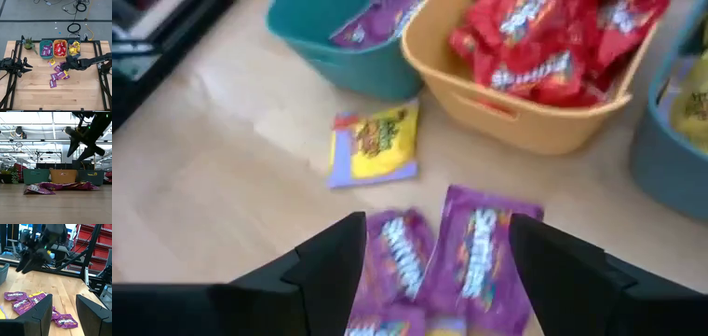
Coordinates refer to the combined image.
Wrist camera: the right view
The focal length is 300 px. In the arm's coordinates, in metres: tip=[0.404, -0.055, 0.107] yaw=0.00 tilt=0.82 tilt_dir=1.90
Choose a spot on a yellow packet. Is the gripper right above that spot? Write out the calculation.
Yellow packet: pixel (376, 141)
Spot straight below the gripper: (477, 257)
Offset right in the image: about -0.078 m
Offset up in the image: about 0.098 m
Image right, in the arm's axes = (cos(yaw), sin(yaw)) = (cos(0.00), sin(0.00)) = (1.000, 0.000)
Image up, in the arm's axes = (-sin(yaw), cos(yaw)) = (0.000, 1.000)
Move = offset right * image right + offset up * image up = -0.078 * (1.000, 0.000) + 0.098 * (0.000, 1.000) = (-0.078, 0.098) m
New position = tip + move = (0.404, -0.055) + (-0.078, 0.098) = (0.326, 0.043) m
Distance to move = sqrt((-0.078)^2 + 0.098^2) = 0.125 m
Lined up (within 0.02 m)? 0.125 >= 0.02, so no
